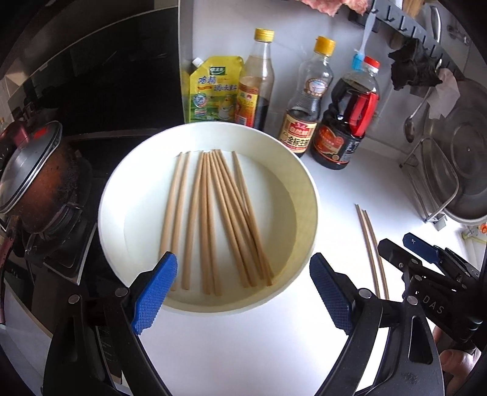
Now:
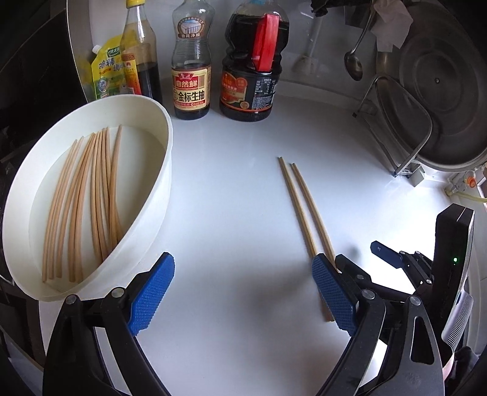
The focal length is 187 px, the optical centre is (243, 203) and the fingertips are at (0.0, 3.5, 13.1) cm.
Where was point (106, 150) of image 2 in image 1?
[227, 172]
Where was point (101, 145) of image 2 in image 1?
[219, 166]
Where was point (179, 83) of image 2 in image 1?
[293, 129]
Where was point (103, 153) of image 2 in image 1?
[224, 174]
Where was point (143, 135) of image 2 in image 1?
[259, 167]
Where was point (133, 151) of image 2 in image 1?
[255, 181]
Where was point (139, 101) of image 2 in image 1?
[266, 139]
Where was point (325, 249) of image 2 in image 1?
[384, 285]
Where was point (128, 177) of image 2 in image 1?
[258, 204]
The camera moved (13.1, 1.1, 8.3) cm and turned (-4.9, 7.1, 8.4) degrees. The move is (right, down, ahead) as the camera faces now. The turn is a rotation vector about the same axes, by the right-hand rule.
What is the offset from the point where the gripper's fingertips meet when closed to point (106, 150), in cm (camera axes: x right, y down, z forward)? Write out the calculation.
Same point in image 1: (227, 172)
Lens distortion: too large to triangulate
Depth ≈ 21.3 cm
Right of the camera ≈ -20.3 cm
Down from the camera ≈ -7.8 cm
From the fingertips = (right, down, depth) − fingertips = (-20.3, -7.8, 21.3) − (0.0, 3.5, 13.1) = (-20.3, -11.3, 8.2) cm
Between the fingers? no
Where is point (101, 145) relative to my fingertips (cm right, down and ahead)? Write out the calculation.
Same point in image 1: (219, 166)
Lens distortion: too large to triangulate
Depth ≈ 21.9 cm
Right of the camera ≈ -22.3 cm
Down from the camera ≈ -9.0 cm
From the fingertips = (right, down, depth) − fingertips = (-22.3, -9.0, 21.9) − (0.0, 3.5, 13.1) = (-22.3, -12.5, 8.8) cm
Between the fingers? no
